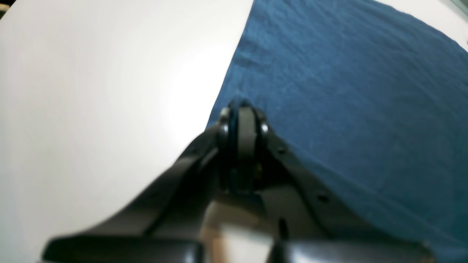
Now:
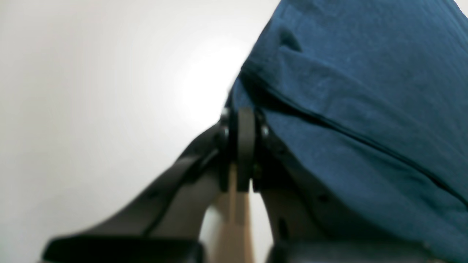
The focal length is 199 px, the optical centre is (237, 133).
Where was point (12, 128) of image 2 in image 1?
[80, 176]
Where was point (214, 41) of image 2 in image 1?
[190, 99]
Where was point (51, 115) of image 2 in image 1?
[100, 165]
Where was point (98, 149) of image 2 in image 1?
[129, 180]
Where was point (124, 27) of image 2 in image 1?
[134, 104]
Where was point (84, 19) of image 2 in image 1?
[110, 104]
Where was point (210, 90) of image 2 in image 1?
[192, 131]
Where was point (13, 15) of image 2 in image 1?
[69, 110]
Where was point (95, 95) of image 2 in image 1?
[123, 148]
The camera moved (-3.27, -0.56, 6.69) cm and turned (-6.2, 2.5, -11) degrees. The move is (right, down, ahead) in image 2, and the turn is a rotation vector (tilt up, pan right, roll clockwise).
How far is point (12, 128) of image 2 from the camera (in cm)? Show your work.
Same point in image 1: (80, 176)
Lens distortion: too large to triangulate
Estimated depth: about 9.5 cm
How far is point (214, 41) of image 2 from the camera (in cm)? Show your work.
Same point in image 1: (190, 99)
Lens distortion: small
Without the rotation = (190, 99) rotated by (6.2, -2.5, 11) degrees = (189, 66)
Parallax in x = 189 - 214 = -25 px
Pixels from centre = 189 - 237 = -48 px
Depth = (focal length * move right - pixels from centre * move ahead) / parallax = (199 * (-3.27) - (-48) * 6.69) / (-25) = (-650.73 - (-321.12)) / (-25) = -329.61 / (-25) = 13.2 cm
